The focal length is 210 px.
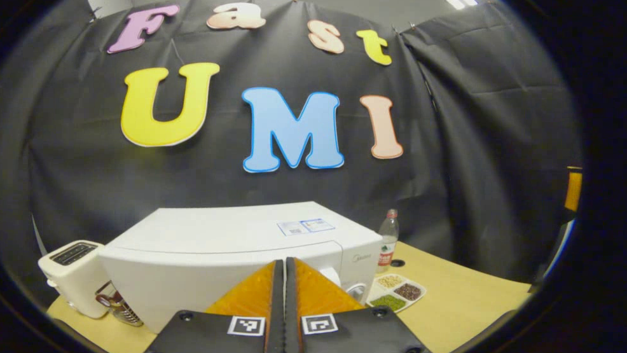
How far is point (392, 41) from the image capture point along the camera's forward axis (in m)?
1.00

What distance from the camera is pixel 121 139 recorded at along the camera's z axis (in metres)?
0.40

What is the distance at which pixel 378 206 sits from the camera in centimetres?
80.4

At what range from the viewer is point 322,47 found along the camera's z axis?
75.0cm

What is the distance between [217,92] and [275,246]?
1.886 feet

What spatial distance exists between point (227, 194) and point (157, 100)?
1.409 ft

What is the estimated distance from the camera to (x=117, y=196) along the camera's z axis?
399mm

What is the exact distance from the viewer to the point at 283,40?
0.67 m

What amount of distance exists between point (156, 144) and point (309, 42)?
2.566 feet

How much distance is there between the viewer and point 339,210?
2.414ft

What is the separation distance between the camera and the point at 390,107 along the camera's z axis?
0.88 meters

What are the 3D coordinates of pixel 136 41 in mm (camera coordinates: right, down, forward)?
(-691, -644, 398)

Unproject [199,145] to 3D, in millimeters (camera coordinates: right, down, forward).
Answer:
(-338, -105, 531)

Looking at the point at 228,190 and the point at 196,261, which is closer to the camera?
the point at 196,261

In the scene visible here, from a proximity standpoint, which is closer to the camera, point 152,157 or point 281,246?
point 281,246

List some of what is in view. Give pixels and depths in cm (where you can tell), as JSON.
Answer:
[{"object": "toaster", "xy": [72, 276]}, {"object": "closed microwave", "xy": [226, 253], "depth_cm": 23.1}, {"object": "table", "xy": [461, 304]}]

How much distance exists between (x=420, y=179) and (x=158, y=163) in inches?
42.30

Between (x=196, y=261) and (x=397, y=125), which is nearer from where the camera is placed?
(x=196, y=261)
